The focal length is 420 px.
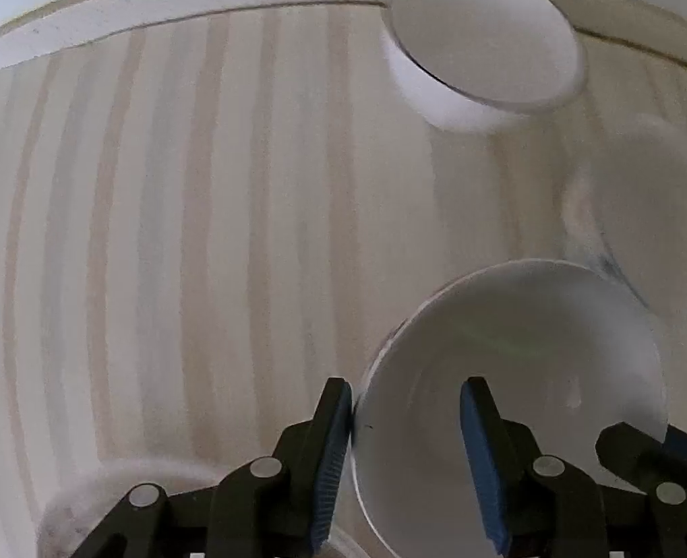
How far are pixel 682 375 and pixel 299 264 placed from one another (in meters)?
0.304

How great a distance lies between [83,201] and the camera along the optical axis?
234 millimetres

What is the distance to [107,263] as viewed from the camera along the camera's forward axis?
0.231 meters

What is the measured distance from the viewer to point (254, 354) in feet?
0.760

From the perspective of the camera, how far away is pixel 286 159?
0.810 feet

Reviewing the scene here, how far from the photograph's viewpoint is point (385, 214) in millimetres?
246

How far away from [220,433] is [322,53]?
0.823ft

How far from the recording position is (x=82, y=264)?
23.0 centimetres

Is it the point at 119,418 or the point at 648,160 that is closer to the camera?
the point at 119,418

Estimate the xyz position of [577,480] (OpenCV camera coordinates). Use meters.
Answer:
(0.043, 0.039, 0.064)

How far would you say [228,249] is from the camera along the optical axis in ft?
0.781

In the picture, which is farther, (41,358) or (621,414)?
(41,358)

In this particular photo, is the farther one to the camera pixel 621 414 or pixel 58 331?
pixel 58 331

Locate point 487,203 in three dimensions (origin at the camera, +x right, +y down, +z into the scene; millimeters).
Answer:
(90, -48, 252)

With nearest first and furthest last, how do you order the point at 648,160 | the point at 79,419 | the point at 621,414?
the point at 621,414 → the point at 79,419 → the point at 648,160

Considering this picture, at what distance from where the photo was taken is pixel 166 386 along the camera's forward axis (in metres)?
0.226

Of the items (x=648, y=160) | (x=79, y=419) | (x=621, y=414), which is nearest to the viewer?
(x=621, y=414)

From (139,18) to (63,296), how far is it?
0.700ft

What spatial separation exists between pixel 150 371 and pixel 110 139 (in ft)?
0.502

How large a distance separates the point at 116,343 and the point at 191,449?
77mm

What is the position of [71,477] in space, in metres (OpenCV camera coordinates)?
(-0.182, 0.126, 0.208)

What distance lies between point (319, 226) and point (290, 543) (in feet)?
0.637

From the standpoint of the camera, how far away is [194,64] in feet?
0.823
